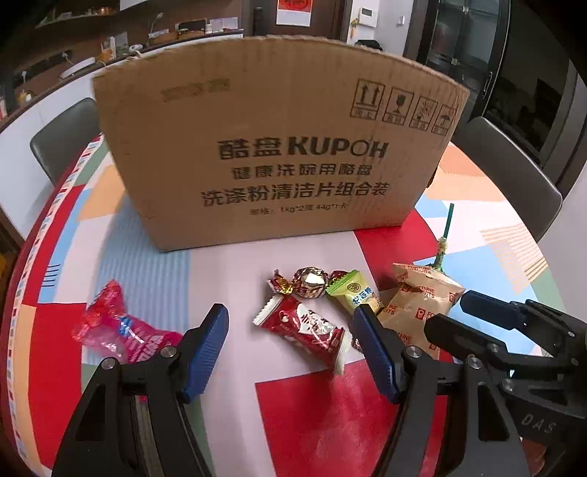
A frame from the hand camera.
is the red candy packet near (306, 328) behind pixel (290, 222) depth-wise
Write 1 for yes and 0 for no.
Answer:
0
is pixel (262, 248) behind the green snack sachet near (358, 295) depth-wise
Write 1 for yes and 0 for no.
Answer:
1
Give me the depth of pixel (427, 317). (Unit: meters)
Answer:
0.120 meters.
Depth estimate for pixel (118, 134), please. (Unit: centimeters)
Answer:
8.1 centimeters.
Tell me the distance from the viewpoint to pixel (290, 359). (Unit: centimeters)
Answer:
13.3 centimeters.
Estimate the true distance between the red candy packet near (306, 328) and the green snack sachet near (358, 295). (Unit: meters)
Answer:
0.042 meters.
